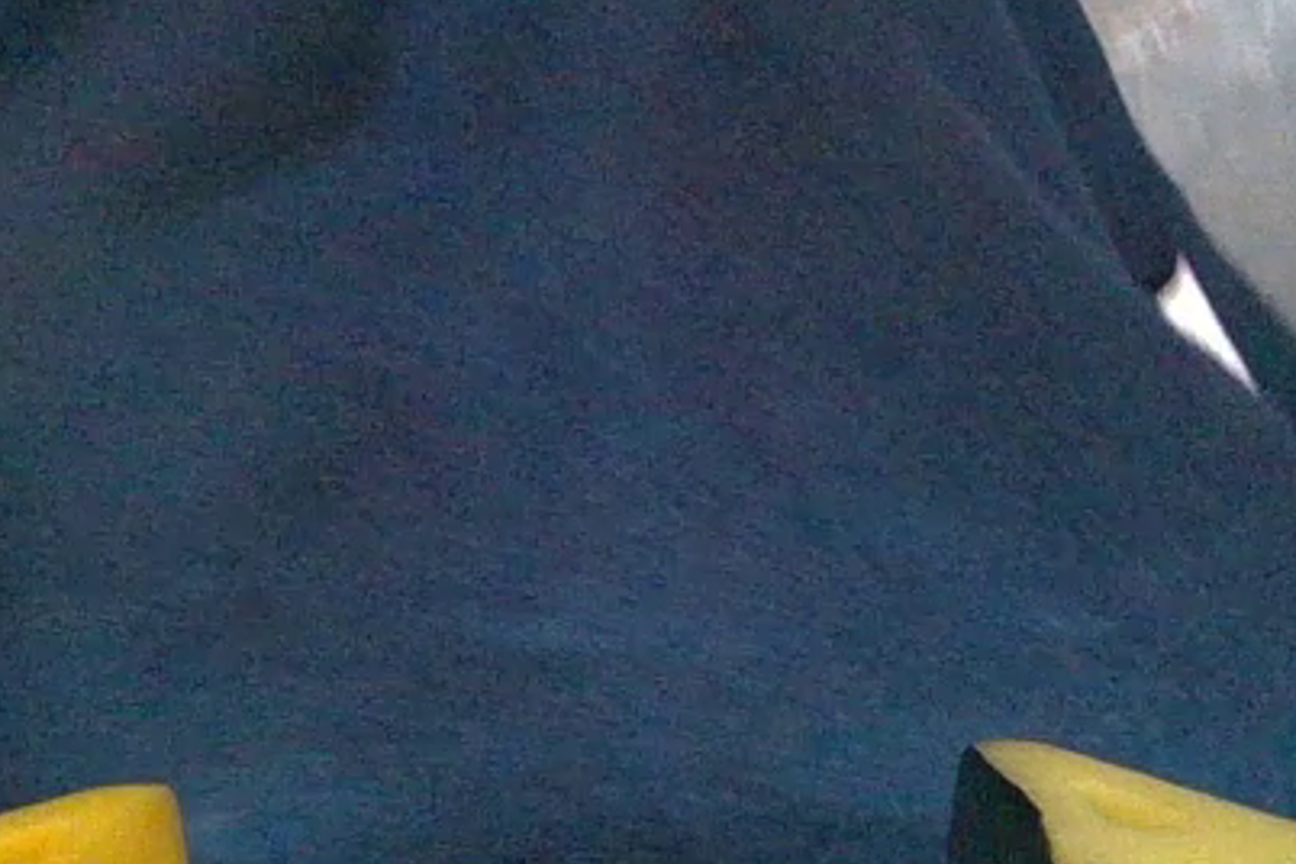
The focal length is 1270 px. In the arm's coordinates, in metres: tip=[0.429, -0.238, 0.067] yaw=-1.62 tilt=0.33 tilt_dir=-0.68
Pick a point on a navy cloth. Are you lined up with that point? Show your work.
Navy cloth: pixel (501, 304)
Where the gripper would land: (490, 598)
Gap right in the picture ≈ 0.003 m
Gap up in the picture ≈ 0.030 m
Picture right, in the arm's axes = (cos(yaw), sin(yaw)) = (cos(-1.62), sin(-1.62)) = (-0.049, -0.999)
Picture up, in the arm's axes = (-sin(yaw), cos(yaw)) = (0.999, -0.049)
Move = gap right * picture right + gap up * picture up = 0.003 * (-0.049, -0.999) + 0.030 * (0.999, -0.049) = (0.030, -0.004) m
Goal = tip + move = (0.429, -0.238) + (0.030, -0.004) = (0.459, -0.242) m
Distance to move = sqrt(0.030^2 + (-0.004)^2) = 0.030 m
Lined up (within 0.02 m)? 0.030 >= 0.02, so no
